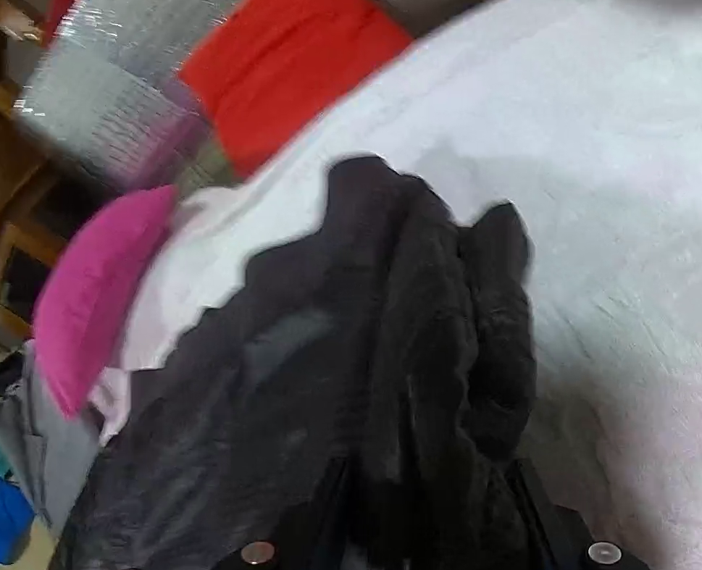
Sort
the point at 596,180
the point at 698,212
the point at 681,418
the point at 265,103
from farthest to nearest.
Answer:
the point at 265,103
the point at 596,180
the point at 698,212
the point at 681,418

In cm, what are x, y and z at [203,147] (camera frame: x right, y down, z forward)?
(-36.1, -33.6, 99.9)

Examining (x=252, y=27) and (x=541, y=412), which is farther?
(x=252, y=27)

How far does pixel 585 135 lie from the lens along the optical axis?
231mm

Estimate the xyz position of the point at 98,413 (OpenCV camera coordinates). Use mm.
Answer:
(-507, 226, 749)

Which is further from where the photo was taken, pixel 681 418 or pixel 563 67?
pixel 563 67

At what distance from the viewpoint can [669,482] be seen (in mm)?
110

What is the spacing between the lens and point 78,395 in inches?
23.56

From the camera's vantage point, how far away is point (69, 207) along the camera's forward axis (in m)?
0.984

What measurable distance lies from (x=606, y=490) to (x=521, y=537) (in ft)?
0.239

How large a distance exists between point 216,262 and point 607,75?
52.0cm

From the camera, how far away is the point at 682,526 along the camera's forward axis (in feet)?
0.322

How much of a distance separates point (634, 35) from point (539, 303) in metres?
0.250

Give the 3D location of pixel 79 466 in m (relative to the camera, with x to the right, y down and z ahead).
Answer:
(-0.527, 0.308, 0.673)

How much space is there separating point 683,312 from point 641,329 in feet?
0.064

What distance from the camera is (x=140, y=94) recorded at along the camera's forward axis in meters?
0.884

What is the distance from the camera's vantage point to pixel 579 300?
0.177 m

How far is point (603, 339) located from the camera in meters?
0.159

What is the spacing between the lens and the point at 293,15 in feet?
2.289

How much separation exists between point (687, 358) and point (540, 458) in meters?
0.070

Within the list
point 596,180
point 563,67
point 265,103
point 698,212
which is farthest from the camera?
point 265,103

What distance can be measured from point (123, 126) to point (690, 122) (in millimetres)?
1092

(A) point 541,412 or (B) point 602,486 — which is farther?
(A) point 541,412
